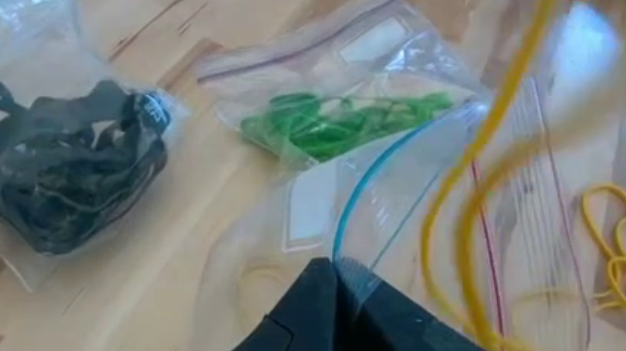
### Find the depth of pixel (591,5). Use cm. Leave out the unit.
46.3

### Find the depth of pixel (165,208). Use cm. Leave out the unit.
27.6

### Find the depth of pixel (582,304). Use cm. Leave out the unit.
27.7

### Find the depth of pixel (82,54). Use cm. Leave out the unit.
28.0

